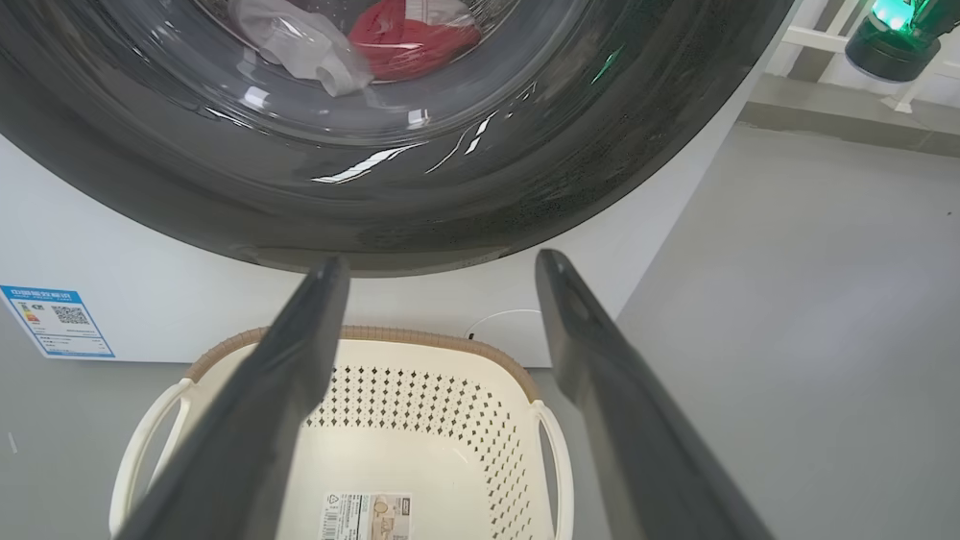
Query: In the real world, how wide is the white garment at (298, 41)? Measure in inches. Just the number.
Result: 1.7
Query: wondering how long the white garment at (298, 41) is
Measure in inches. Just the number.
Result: 4.2
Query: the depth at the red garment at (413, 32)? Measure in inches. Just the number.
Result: 14.2
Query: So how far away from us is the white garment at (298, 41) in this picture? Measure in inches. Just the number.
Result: 12.8
